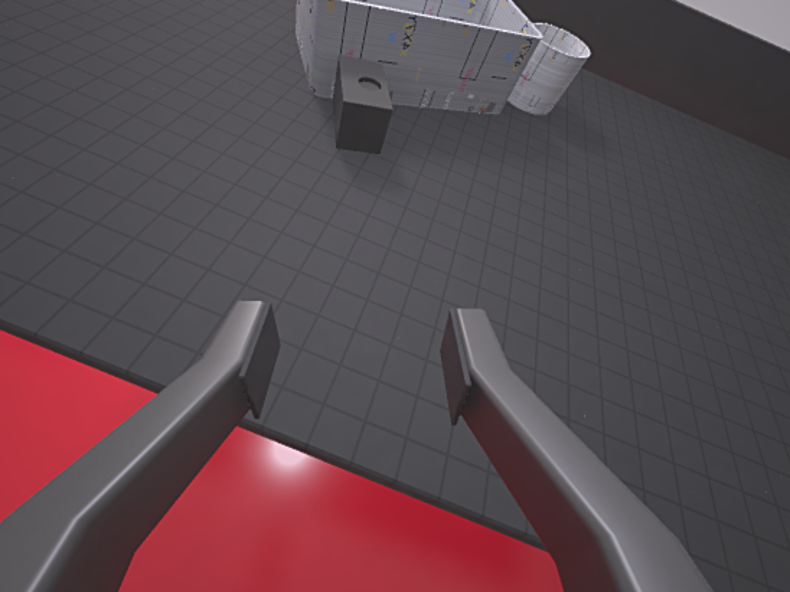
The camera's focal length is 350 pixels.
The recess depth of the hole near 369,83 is 5 millimetres.
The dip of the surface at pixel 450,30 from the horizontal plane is 90°.
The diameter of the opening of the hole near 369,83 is 24 millimetres.
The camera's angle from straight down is 36°.
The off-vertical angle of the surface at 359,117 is 0°.
